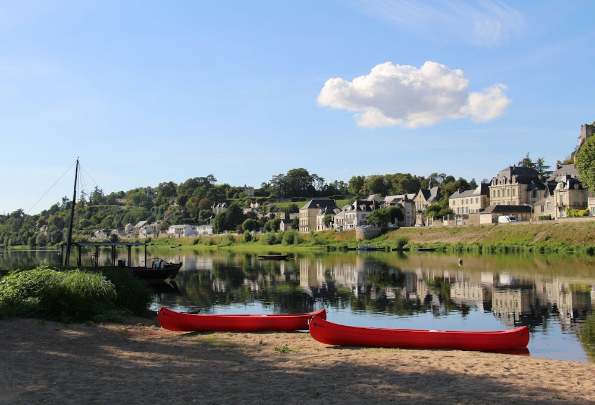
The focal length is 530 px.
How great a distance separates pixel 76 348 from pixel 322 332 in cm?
735

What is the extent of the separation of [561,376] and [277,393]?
23.5ft

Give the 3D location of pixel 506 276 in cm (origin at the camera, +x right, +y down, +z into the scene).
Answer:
(1660, 588, 4231)

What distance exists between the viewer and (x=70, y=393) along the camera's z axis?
1073 centimetres

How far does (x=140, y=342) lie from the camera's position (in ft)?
55.4

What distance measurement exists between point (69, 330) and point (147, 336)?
2534mm

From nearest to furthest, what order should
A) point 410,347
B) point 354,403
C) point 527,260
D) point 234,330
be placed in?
point 354,403, point 410,347, point 234,330, point 527,260

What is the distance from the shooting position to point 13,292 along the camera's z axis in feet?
64.4

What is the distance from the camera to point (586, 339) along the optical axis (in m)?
19.3

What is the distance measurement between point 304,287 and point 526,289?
15.2 m

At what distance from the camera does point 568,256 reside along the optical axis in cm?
6034

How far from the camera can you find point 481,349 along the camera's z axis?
16.7 metres

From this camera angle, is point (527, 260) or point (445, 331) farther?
point (527, 260)

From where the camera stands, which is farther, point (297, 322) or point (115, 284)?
point (115, 284)

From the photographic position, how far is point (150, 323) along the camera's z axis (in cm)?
2192

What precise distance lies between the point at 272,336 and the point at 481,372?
25.0 ft

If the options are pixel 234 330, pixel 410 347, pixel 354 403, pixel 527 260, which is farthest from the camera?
pixel 527 260

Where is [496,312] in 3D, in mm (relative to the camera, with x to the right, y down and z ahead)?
(9879, 5449, 26453)

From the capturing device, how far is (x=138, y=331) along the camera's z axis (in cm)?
1919

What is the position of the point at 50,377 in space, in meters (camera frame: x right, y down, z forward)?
(-5.47, 3.89, 11.82)

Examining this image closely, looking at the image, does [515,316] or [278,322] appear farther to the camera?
[515,316]

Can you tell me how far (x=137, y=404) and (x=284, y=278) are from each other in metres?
37.6

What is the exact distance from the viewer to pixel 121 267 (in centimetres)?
3152
